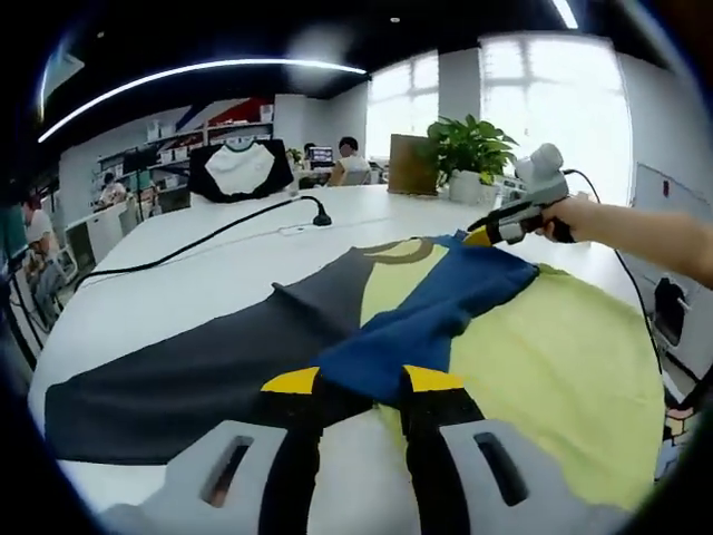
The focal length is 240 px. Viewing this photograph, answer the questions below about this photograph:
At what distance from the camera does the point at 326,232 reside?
16.20 inches

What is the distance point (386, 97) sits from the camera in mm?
3220

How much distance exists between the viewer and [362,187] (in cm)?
104.2

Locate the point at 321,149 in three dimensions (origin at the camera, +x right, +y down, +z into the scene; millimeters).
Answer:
(-622, -1650, 3052)

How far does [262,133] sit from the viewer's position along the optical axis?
3.945m

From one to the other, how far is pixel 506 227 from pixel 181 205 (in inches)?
205.63

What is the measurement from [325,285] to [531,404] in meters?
0.214

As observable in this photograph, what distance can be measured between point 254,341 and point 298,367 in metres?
0.045

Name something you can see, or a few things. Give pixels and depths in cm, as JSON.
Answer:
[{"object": "white table", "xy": [223, 262], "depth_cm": 28.7}, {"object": "garment", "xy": [524, 357], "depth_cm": 14.6}, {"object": "potted plant", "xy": [474, 151], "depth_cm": 72.8}]

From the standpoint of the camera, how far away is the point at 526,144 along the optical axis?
1.725 metres

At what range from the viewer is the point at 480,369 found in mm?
140

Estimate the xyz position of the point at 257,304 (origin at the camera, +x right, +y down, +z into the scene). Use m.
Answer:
(-0.102, 0.038, 0.205)

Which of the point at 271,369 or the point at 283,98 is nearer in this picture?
the point at 271,369

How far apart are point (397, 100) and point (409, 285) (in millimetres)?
3880

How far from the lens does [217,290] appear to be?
0.729 feet

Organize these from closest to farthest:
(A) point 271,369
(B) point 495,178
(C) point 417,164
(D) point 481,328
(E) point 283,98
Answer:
1. (A) point 271,369
2. (D) point 481,328
3. (B) point 495,178
4. (C) point 417,164
5. (E) point 283,98

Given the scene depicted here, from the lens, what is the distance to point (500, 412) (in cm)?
10.5

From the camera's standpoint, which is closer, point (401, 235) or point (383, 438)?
point (383, 438)
